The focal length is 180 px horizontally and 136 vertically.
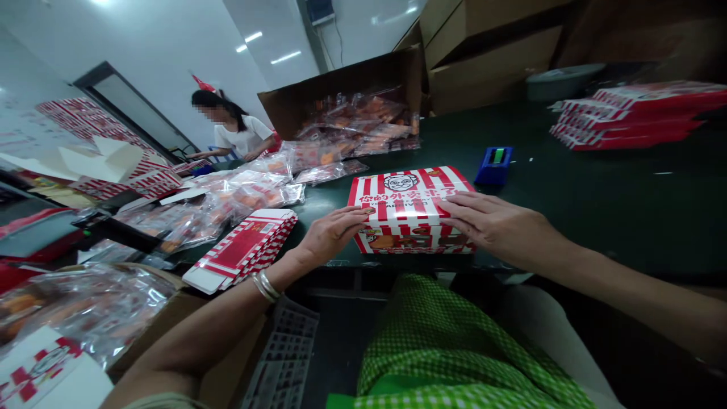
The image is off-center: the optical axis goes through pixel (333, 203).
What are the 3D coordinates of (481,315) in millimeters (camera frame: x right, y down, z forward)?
(307, 309, 371)

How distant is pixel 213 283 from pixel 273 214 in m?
0.247

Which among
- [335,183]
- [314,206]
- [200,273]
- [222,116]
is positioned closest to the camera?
[200,273]

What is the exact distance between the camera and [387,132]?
2.549 feet

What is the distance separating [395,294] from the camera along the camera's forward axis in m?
0.486

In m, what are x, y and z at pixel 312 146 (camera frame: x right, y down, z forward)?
(-0.100, -0.362, 0.853)

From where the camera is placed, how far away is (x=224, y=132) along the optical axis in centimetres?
140.2

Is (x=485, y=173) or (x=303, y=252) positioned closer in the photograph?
(x=303, y=252)

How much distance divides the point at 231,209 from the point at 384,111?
0.897 meters

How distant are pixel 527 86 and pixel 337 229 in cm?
139.7

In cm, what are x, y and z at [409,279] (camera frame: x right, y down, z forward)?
(22.2, 29.3, 52.0)

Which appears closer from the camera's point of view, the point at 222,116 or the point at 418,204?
the point at 418,204

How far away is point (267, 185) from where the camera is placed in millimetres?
682

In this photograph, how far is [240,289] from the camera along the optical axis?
0.753 feet

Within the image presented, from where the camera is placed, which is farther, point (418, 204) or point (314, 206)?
point (314, 206)

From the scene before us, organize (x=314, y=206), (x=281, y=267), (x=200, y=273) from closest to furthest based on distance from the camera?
1. (x=281, y=267)
2. (x=200, y=273)
3. (x=314, y=206)

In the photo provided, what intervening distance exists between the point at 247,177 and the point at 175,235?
1.304 ft

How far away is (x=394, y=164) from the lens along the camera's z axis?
0.873 m

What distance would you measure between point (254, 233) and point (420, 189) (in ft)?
1.369

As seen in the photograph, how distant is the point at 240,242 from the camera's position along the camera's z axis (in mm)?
456

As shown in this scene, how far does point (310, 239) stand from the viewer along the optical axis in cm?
24.9

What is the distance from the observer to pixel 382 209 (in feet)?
0.981

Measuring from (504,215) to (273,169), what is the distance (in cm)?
80.2
